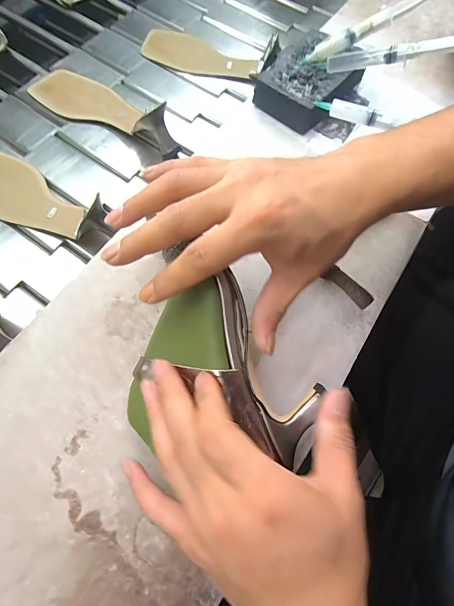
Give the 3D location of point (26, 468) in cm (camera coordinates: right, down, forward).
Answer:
(-14.7, 12.1, 25.9)

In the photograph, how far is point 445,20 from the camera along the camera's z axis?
0.527m

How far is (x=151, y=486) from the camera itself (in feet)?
0.768

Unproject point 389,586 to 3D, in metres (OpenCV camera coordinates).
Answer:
(0.173, 0.302, 0.379)

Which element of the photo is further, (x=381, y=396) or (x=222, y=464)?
(x=381, y=396)

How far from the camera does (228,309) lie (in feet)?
0.803

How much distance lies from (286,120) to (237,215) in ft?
0.885

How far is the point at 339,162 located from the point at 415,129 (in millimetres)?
64

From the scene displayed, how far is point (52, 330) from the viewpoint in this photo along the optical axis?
302 millimetres

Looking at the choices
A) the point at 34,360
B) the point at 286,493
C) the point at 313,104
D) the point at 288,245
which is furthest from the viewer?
the point at 313,104

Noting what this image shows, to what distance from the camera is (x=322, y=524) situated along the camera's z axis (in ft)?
0.593

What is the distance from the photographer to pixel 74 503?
0.841 ft

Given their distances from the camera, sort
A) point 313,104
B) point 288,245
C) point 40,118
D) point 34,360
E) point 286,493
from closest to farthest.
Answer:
1. point 286,493
2. point 288,245
3. point 34,360
4. point 313,104
5. point 40,118

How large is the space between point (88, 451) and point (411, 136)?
321mm

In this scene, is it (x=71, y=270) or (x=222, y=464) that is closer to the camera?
(x=222, y=464)

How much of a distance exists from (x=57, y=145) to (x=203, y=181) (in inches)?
12.93

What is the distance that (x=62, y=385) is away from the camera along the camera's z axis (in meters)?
0.283

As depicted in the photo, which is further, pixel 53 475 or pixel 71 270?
pixel 71 270

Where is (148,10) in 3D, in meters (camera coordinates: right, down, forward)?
(-0.128, -0.474, 0.575)

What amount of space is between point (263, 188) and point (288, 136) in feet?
0.804

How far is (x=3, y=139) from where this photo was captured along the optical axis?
452mm

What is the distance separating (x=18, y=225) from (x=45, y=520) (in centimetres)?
30.5

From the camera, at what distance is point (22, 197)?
0.415m
